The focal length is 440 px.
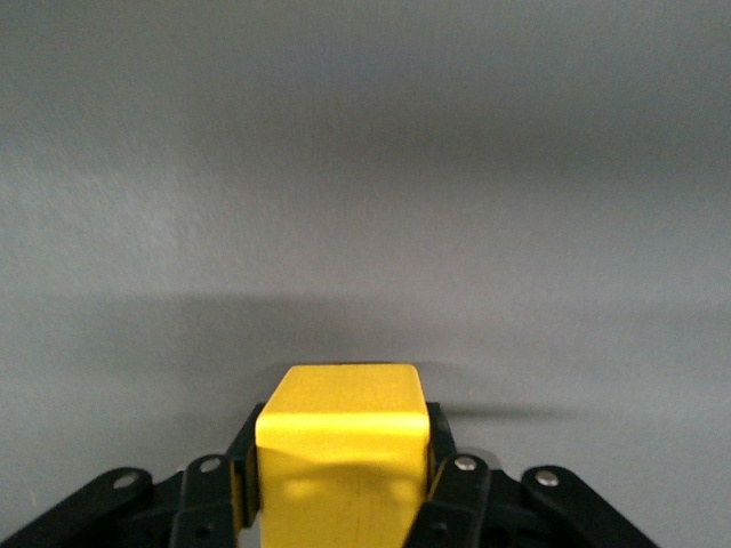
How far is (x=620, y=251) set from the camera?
0.621ft

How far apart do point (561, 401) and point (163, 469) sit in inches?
7.02

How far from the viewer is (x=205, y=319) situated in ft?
0.63

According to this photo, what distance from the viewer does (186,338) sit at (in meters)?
0.19

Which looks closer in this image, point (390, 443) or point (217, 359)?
point (390, 443)

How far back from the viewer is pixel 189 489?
0.10m

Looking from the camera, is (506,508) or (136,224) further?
(136,224)

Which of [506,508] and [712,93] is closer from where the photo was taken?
[506,508]

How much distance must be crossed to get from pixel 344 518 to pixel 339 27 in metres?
0.18

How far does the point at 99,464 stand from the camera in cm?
19.5

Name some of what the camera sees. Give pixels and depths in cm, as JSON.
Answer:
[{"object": "yellow block", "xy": [343, 424], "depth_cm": 12.6}]

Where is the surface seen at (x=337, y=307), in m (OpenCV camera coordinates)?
(-0.013, 0.014, 0.191)

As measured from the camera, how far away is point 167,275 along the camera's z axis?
0.19 meters

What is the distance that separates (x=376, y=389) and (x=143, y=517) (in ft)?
0.24

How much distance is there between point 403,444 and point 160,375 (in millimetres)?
122

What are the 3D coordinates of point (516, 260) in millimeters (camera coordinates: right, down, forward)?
(64, -6, 190)

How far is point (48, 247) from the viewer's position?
0.627 ft

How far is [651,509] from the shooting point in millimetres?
194
